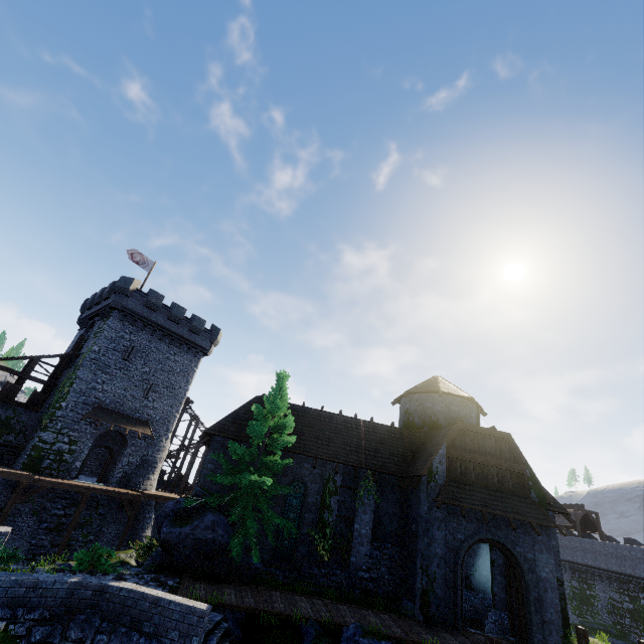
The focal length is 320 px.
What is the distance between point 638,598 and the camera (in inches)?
1227

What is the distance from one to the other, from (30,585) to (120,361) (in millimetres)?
24163

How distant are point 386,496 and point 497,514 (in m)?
5.71

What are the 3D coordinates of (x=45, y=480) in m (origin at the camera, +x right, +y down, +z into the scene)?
(-18.86, 10.82, 21.98)

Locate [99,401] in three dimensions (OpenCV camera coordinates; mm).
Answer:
(-19068, 6844, 27547)

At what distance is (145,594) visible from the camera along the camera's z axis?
883 cm

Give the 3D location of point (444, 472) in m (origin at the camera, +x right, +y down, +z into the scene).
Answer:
(6.38, 7.85, 16.81)

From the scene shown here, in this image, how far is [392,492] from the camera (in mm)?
18859

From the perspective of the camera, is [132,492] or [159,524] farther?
[132,492]

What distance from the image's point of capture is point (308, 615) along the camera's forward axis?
1174cm

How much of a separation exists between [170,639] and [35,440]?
23830mm

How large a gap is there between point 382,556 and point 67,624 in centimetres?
1407

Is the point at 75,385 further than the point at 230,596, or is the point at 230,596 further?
the point at 75,385

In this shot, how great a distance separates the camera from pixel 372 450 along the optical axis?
65.7 ft

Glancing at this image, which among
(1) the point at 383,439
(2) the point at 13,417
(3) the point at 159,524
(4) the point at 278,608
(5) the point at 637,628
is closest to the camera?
(4) the point at 278,608

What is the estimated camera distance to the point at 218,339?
37000 millimetres

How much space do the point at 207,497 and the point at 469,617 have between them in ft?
62.3

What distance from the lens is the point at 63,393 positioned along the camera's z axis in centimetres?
2603

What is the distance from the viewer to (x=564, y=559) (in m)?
39.2

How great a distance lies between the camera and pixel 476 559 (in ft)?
73.9

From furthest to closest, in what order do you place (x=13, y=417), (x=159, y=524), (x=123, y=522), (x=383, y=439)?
(x=123, y=522)
(x=13, y=417)
(x=383, y=439)
(x=159, y=524)

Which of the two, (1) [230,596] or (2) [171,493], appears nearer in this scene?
(1) [230,596]

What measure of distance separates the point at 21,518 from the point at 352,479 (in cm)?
2323
